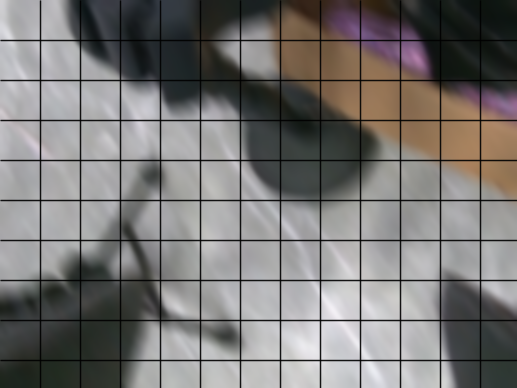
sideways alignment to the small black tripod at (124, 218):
14.6 cm left
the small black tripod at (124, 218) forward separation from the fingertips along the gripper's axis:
17.6 cm
